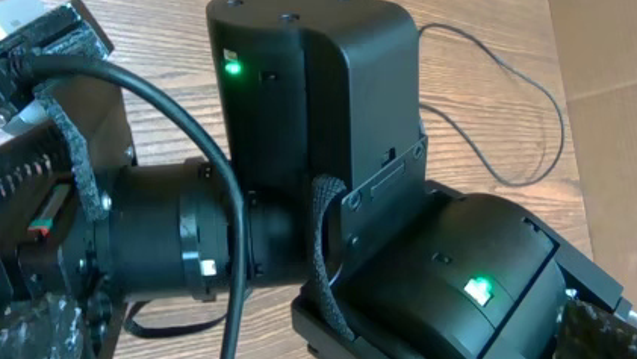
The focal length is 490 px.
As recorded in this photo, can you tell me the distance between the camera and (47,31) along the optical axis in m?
0.158

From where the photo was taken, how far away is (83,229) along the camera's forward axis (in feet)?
0.578

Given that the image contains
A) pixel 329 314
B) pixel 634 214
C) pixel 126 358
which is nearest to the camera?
pixel 329 314

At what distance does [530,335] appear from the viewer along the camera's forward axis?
0.492ft

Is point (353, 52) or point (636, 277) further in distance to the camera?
point (636, 277)

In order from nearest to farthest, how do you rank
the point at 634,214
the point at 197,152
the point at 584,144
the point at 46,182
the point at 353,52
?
the point at 353,52 → the point at 46,182 → the point at 197,152 → the point at 634,214 → the point at 584,144

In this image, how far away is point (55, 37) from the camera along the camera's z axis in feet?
0.526

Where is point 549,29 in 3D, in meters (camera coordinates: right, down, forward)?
(0.408, -0.264, 0.841)

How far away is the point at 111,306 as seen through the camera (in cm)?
19.5

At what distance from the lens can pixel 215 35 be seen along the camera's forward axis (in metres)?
0.156

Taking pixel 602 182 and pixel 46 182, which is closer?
pixel 46 182

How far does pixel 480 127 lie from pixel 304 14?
0.573 meters

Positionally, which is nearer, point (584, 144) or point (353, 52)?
point (353, 52)

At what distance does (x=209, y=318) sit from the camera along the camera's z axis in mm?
412

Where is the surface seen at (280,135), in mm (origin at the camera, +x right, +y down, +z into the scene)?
(-13, -15, 166)

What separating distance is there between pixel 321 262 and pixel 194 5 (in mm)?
345

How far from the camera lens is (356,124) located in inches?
5.89

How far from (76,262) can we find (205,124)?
0.888 ft

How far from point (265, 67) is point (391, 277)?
7.8cm

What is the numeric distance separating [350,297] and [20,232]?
0.359ft

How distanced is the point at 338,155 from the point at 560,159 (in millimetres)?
752

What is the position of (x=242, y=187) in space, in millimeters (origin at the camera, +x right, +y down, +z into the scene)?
(-29, 3, 190)

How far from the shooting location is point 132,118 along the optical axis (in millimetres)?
391
